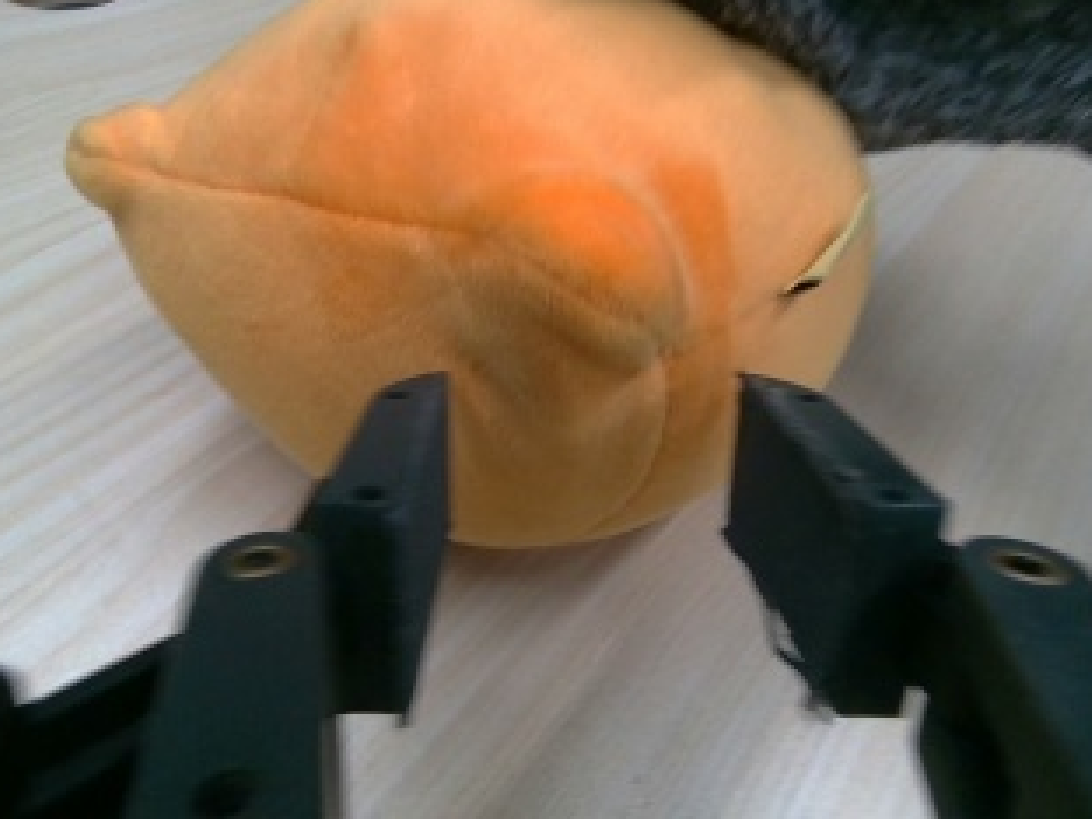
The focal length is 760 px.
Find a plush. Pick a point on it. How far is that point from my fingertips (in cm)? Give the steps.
Where the fingertips would meet: at (593, 449), depth ≈ 11.4 cm
Plush: at (488, 180), depth ≈ 11.1 cm
Ahead = object depth − fingertip depth = 11.1 − 11.4 = -0.3 cm
Right of the fingertips ≈ -1.6 cm
Down from the fingertips ≈ -4.0 cm
Total distance = √(ahead² + right² + down²) = √((-0.3)² + (-1.6)² + (-4.0)²) = 4.3 cm
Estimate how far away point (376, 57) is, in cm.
11.7
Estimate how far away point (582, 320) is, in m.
0.108
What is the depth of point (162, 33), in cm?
29.6
